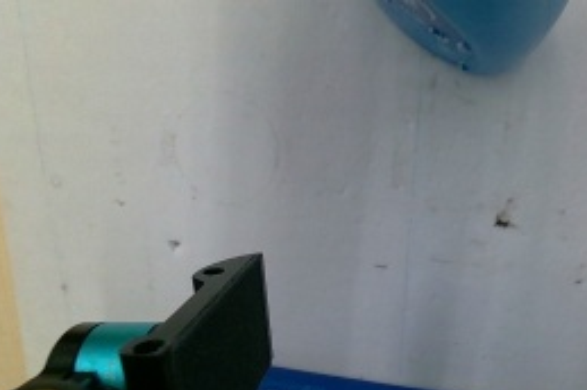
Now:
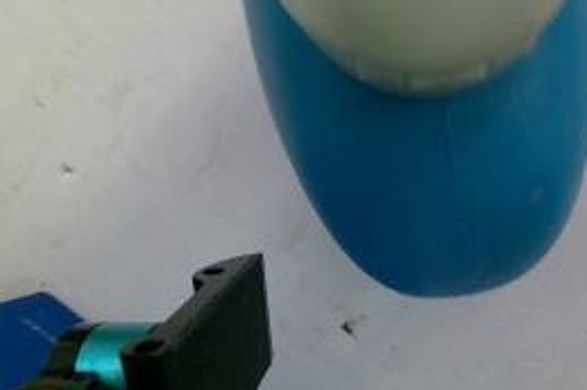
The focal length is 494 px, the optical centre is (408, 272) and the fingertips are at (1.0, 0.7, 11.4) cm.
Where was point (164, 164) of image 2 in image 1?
[243, 182]
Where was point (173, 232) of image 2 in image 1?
[289, 238]
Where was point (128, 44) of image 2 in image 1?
[148, 98]
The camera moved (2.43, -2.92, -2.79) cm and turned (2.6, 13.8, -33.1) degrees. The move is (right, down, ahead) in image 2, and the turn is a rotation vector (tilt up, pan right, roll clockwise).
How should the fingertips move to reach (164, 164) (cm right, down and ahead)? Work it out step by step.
Same point in image 1: (243, 182)
Lens distortion: small
Without the rotation = (243, 182) rotated by (-2.6, -13.8, 33.1) degrees = (187, 79)
Parallax in y = 79 - 164 = -85 px
Pixels from centre = 79 - 272 = -193 px
Depth = (focal length · move down - pixels from centre · move ahead) / parallax = (494 · (-2.92) - (-193) · (-2.79)) / (-85) = (-1442.48 - 538.47) / (-85) = -1980.95 / (-85) = 23.3 cm
Right of the camera = (x - centre x) · depth / focal length = (164 - 408) · 23.3 / 494 = -11.5 cm
Down from the camera = (y - centre y) · depth / focal length = (164 - 272) · 23.3 / 494 = -5.1 cm
From the fingertips = (right, down, depth) - fingertips = (-11.5, -5.1, 23.3) - (1.0, 0.7, 11.4) = (-12.5, -5.8, 11.9) cm
Between the fingers? no
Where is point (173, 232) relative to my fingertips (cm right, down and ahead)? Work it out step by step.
Same point in image 1: (289, 238)
Lens distortion: small
Without the rotation = (289, 238) rotated by (-2.6, -13.8, 33.1) degrees = (197, 158)
Parallax in y = 158 - 232 = -74 px
Pixels from centre = 158 - 272 = -114 px
Depth = (focal length · move down - pixels from centre · move ahead) / parallax = (494 · (-2.92) - (-114) · (-2.79)) / (-74) = (-1442.48 - 318.06) / (-74) = -1760.54 / (-74) = 23.8 cm
Right of the camera = (x - centre x) · depth / focal length = (173 - 408) · 23.8 / 494 = -11.3 cm
Down from the camera = (y - centre y) · depth / focal length = (232 - 272) · 23.8 / 494 = -1.9 cm
From the fingertips = (right, down, depth) - fingertips = (-11.3, -1.9, 23.8) - (1.0, 0.7, 11.4) = (-12.3, -2.6, 12.4) cm
Between the fingers? no
